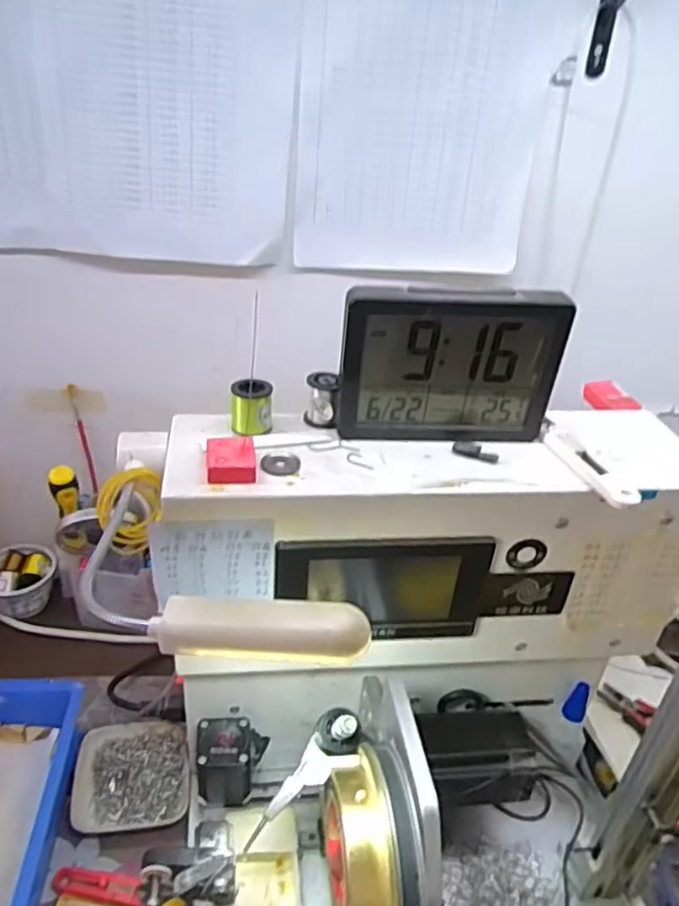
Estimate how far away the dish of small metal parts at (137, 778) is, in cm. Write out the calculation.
Endpoints: (73, 778), (190, 778)
Physical size: about 10.5 cm
Apparent size = 190 - 73 = 117 px
Focal length: about 660 px
Depth = focal length * physical size / apparent size = 660 * 10.5 / 117 = 59.2 cm
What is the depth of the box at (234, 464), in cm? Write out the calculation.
Endpoints: (204, 461), (257, 461)
Physical size: about 3.2 cm
Apparent size = 257 - 204 = 53 px
Depth = focal length * physical size / apparent size = 660 * 3.2 / 53 = 39.8 cm
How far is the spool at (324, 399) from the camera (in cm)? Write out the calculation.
Endpoints: (324, 371), (319, 428)
Physical size: about 3.9 cm
Apparent size = sqrt((324 - 319)^2 + (428 - 371)^2) = 57 px
Depth = focal length * physical size / apparent size = 660 * 3.9 / 57 = 45.2 cm
